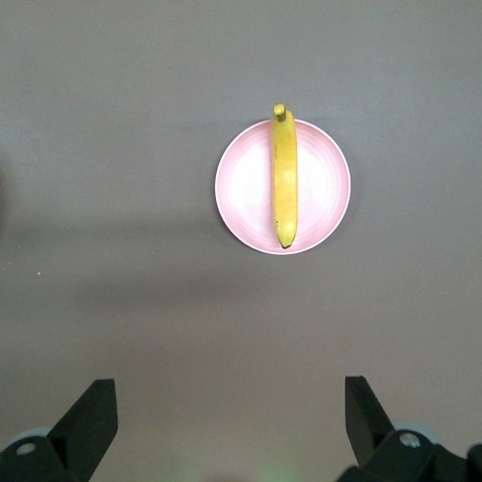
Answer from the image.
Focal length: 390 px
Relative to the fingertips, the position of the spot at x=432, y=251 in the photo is higher.
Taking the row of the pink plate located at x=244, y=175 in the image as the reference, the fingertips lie below it.
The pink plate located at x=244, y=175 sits 43.7 centimetres from the gripper's fingertips.
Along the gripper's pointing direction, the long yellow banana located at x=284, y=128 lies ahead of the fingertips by 35.9 centimetres.
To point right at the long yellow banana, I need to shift 5.0 centimetres to the right and 16.7 centimetres up.
